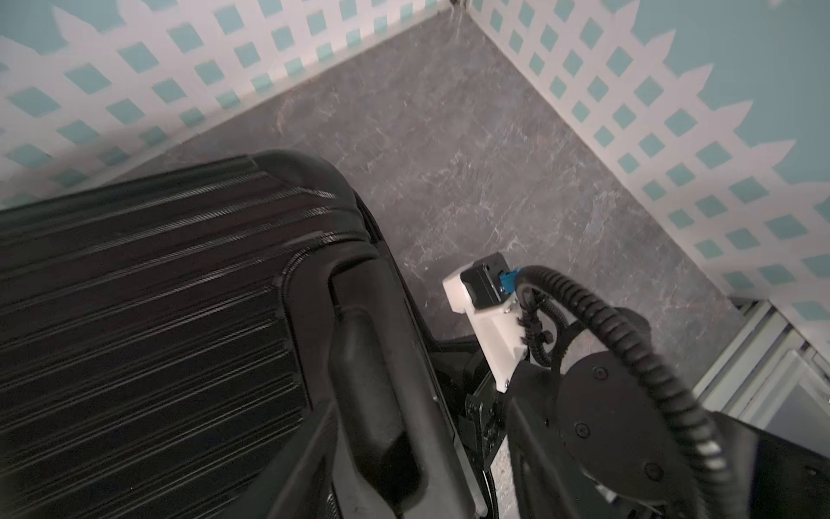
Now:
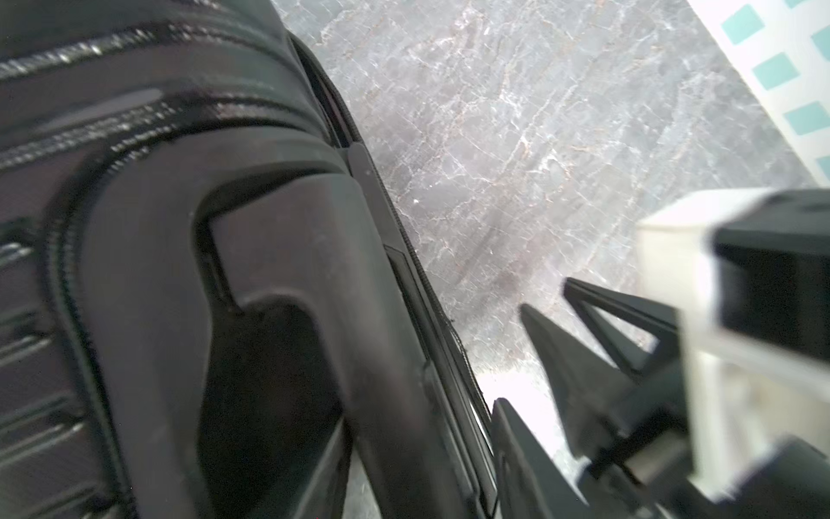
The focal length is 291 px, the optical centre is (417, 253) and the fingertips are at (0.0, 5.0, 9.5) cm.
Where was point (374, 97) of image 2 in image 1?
[399, 203]
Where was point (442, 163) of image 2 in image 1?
[444, 244]
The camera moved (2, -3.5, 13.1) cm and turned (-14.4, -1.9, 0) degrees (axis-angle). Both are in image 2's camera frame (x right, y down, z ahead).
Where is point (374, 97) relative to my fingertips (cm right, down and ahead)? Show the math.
Same point in image 1: (399, 203)
Lens distortion: small, but non-square pixels can throw off triangulation
Estimated depth: about 27.8 cm
Right of the camera: about -4.1 cm
Down from the camera: about -14.0 cm
Offset = (right, down, depth) - fingertips = (-4.1, -14.0, 27.8) - (0.0, 5.0, 9.5) = (-4.1, -19.0, 18.3) cm
Is that point where the fingertips would close? no
